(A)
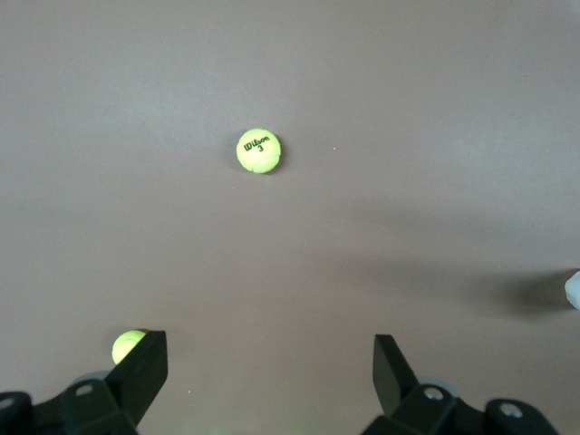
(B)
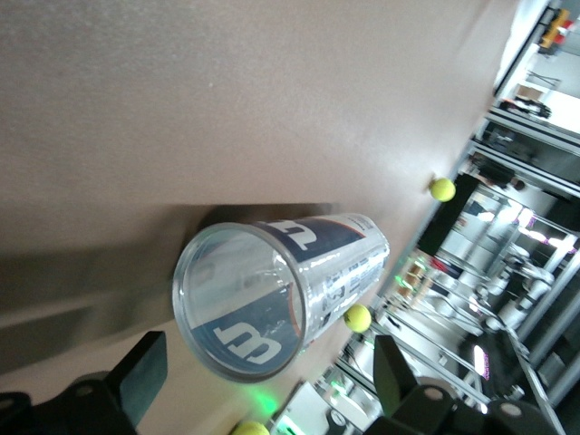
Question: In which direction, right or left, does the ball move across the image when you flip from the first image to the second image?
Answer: Right

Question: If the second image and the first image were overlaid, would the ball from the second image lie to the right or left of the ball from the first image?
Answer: Right

